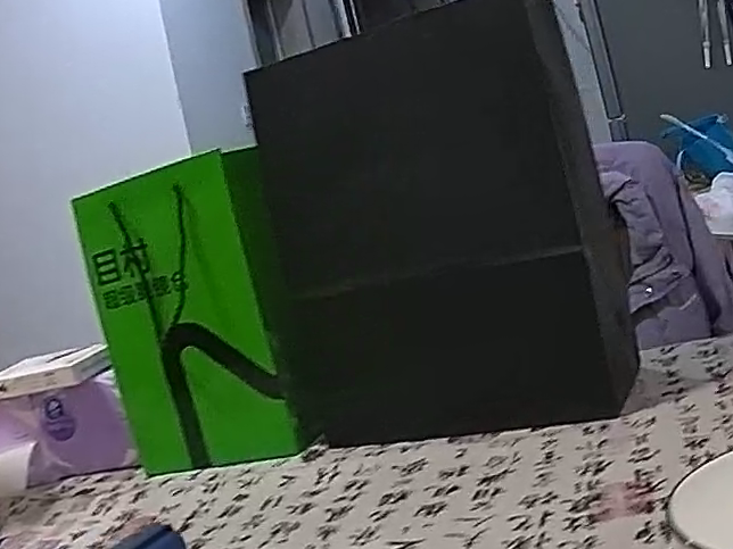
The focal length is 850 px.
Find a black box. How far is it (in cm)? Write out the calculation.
Pixel: (442, 224)
Edges: (414, 16), (473, 432)
Size in pixels = √((473 - 414)² + (432 - 16)²) = 420 px
Real size ≈ 32.9 cm
Distance = focal length × real size / size in pixels = 850 × 32.9 / 420 = 66.6 cm
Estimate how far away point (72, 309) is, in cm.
317.4
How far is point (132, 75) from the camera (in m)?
2.920
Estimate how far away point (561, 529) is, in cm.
47.8
